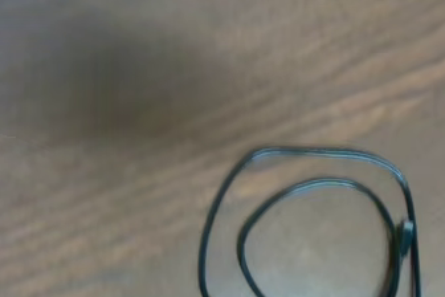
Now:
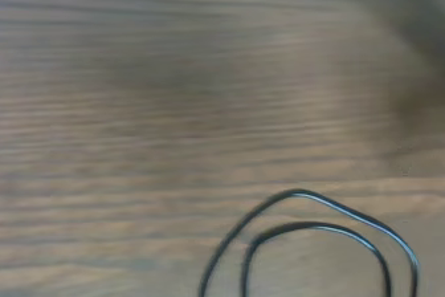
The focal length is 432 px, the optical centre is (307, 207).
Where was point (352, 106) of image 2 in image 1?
[278, 36]
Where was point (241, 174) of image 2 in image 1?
[184, 147]
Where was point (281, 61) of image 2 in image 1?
[185, 13]
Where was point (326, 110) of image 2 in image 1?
[251, 50]
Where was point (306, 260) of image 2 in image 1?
[281, 212]
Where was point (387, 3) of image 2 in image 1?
out of view
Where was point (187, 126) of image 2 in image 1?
[109, 117]
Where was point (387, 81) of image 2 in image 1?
out of view
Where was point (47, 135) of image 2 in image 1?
out of view
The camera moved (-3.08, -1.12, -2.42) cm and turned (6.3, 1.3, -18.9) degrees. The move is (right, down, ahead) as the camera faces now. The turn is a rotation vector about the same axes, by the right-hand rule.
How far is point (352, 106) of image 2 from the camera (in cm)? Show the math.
Same point in image 1: (278, 36)
Lens distortion: small
Without the rotation = (278, 36) rotated by (-6.3, -1.3, 18.9) degrees = (317, 86)
Parallax in x = 317 - 352 = -35 px
Pixels from centre = 317 - 307 = 10 px
Depth = (focal length * move right - pixels from centre * move ahead) / parallax = (432 * (-3.08) - 10 * (-2.42)) / (-35) = (-1330.56 - (-24.2)) / (-35) = -1306.36 / (-35) = 37.3 cm
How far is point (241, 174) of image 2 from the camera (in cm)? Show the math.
Same point in image 1: (184, 147)
Lens distortion: small
Without the rotation = (184, 147) rotated by (-6.3, -1.3, 18.9) degrees = (194, 156)
Parallax in x = 194 - 241 = -47 px
Pixels from centre = 194 - 307 = -113 px
Depth = (focal length * move right - pixels from centre * move ahead) / parallax = (432 * (-3.08) - (-113) * (-2.42)) / (-47) = (-1330.56 - 273.46) / (-47) = -1604.02 / (-47) = 34.1 cm
